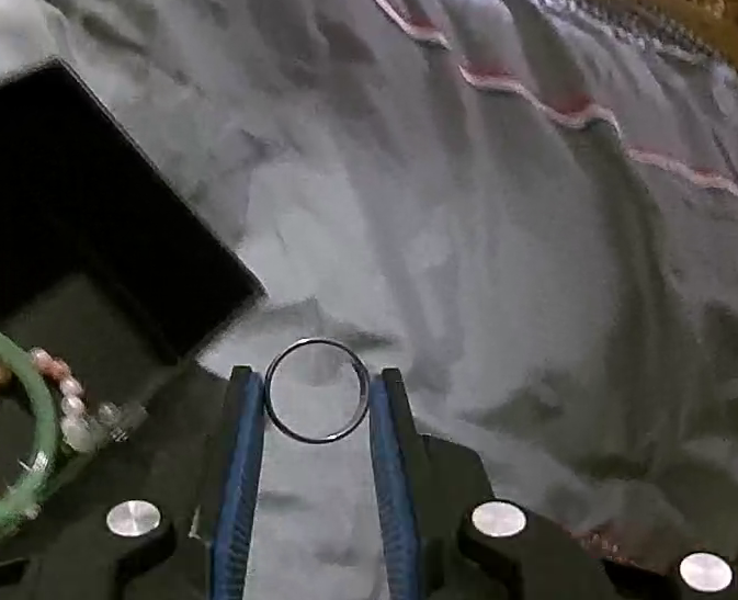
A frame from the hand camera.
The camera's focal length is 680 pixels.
(1) Camera-to-spot at (439, 111) range? Use centimeters. No need to be exact.
Solution: 41 centimeters
(2) Kindly provide the distance between the spot at (417, 547) and the spot at (439, 111). Use centimeters. No need to be exact.
Solution: 37 centimeters
(3) For this image, determine the depth of the spot at (456, 318). Use centimeters. No need to be exact.
Solution: 32 centimeters
(4) What distance is the spot at (352, 35) from the camera at? Use centimeters. No need to be exact.
Solution: 38 centimeters
(5) Tell me the distance from the viewpoint to the spot at (540, 412). Use centimeters. No need to be exact.
Solution: 30 centimeters
(6) What distance separates the spot at (322, 488) from the camera? Use centimeters. No need to be exact.
Solution: 25 centimeters
(7) At what distance from the camera does the spot at (384, 285) appear? Use centimeters. No need to be exact.
Solution: 31 centimeters
(8) Depth estimate for the spot at (417, 547), please. Use centimeters. No need to be exact.
Solution: 8 centimeters
